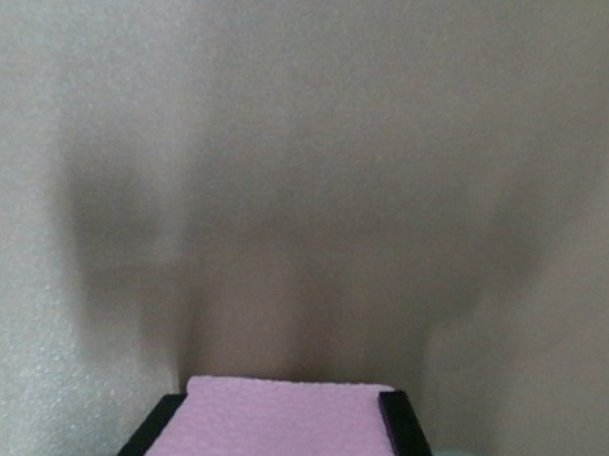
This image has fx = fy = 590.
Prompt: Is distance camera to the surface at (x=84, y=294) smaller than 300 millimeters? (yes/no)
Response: Yes.

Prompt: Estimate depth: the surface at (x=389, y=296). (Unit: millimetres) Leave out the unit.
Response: 162

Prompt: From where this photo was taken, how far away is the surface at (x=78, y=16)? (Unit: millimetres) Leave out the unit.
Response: 134

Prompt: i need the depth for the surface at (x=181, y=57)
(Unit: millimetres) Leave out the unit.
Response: 139

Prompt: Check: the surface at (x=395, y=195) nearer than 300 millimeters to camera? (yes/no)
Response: Yes.

